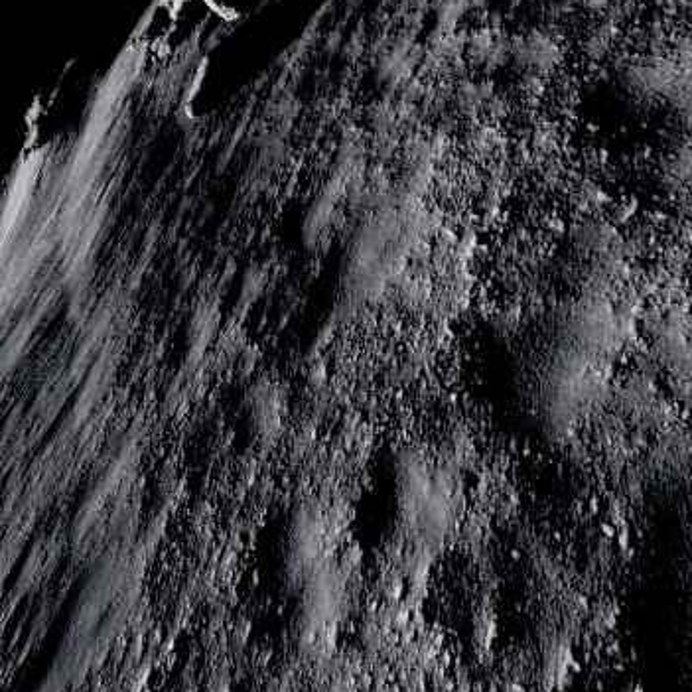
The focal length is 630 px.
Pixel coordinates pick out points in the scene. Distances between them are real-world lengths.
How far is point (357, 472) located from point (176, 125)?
11264 millimetres

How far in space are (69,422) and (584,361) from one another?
8.10 meters

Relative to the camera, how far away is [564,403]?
3665 millimetres

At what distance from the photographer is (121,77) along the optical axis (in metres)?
21.5

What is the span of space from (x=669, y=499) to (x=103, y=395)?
7.93 metres

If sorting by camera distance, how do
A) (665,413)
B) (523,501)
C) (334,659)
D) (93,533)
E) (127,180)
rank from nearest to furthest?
1. (665,413)
2. (523,501)
3. (334,659)
4. (93,533)
5. (127,180)

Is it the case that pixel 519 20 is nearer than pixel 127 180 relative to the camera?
Yes

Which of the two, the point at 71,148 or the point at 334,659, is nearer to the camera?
the point at 334,659

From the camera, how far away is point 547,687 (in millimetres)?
3060

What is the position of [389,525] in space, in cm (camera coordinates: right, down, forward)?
(28, 108, 421)

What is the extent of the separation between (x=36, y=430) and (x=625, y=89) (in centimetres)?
984

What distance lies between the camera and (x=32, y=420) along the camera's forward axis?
1096 cm

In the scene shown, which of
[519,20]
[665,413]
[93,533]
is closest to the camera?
[665,413]

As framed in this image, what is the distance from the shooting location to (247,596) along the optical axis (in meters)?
4.87

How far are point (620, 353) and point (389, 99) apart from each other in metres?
4.81

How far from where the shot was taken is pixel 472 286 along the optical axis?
15.2 ft

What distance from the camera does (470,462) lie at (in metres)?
3.97

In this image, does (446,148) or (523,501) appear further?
(446,148)

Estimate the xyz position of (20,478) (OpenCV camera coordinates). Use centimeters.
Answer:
(-479, 184, 989)

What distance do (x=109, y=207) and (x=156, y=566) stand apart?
1060 centimetres

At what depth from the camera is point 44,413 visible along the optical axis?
10746 millimetres

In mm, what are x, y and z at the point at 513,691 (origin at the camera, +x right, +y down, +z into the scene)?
(770, 1534, 3166)

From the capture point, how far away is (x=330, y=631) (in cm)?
416
